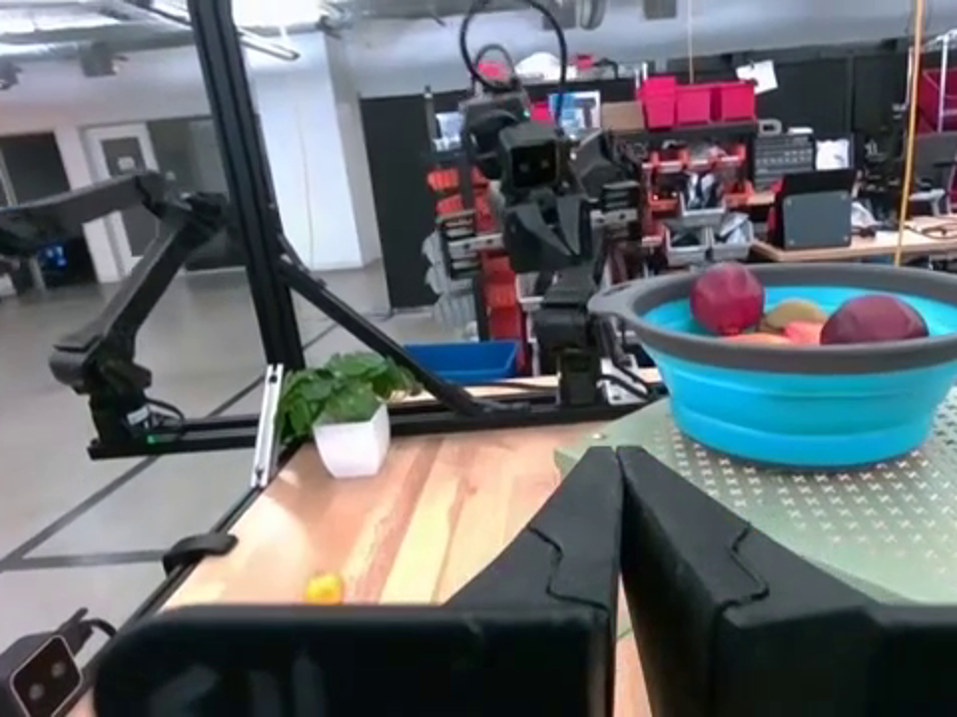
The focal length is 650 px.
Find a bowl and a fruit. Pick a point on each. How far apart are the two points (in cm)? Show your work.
Bowl: at (810, 407), depth ≈ 29.7 cm
Fruit: at (726, 299), depth ≈ 40.8 cm
Gap in the image plane ≈ 6.1 cm
Depth gap = 40.8 − 29.7 = 11.1 cm
Distance = √(gap in the image plane² + depth gap²) = √(6.1² + 11.1²) = 12.7 cm
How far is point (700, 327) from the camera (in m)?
0.431
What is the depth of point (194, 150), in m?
4.984
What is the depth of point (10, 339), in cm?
531.3
